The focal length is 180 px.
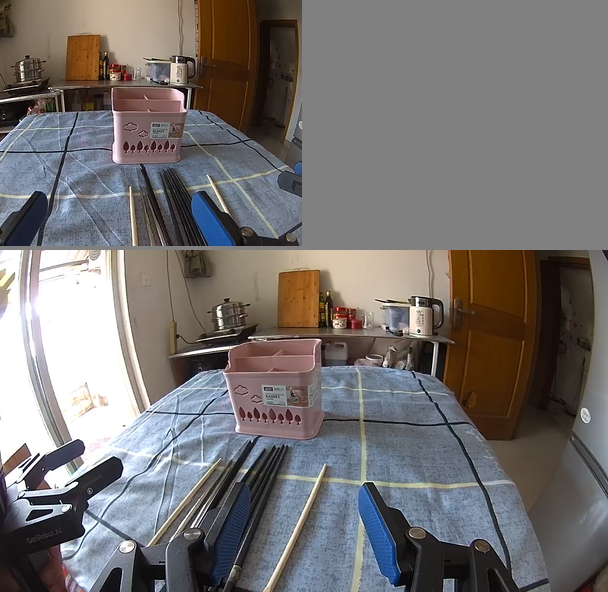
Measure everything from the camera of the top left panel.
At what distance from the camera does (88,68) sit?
1.526m

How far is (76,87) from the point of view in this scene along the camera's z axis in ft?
3.933

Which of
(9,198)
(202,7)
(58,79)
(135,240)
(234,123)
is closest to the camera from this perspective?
(135,240)

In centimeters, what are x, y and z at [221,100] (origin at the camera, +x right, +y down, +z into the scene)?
(70.6, -23.1, 169.8)

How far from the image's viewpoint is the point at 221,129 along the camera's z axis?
584mm

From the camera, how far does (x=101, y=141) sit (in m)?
0.434

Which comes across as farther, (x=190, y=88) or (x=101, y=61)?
(x=101, y=61)

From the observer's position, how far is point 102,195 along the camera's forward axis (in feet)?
0.861

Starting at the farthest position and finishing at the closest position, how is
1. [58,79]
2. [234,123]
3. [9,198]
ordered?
[234,123]
[58,79]
[9,198]

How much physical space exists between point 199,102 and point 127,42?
87.7 cm

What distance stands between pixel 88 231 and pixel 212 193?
0.696 feet

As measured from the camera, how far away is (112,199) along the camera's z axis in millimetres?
255

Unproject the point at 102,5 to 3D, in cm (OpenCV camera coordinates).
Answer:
(-40.6, -114.8, 143.3)

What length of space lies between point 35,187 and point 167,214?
225 mm

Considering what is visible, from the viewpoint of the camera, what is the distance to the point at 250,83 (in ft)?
5.706

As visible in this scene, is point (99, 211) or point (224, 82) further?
point (224, 82)

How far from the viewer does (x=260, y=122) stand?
10.048 feet

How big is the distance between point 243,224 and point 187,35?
1892 mm

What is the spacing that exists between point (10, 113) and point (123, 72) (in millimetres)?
1086

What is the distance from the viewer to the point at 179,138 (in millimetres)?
369

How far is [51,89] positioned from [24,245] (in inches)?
51.78

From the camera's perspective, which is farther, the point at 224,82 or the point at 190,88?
the point at 224,82

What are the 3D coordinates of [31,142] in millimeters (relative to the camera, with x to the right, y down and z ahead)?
(-311, 45, 396)
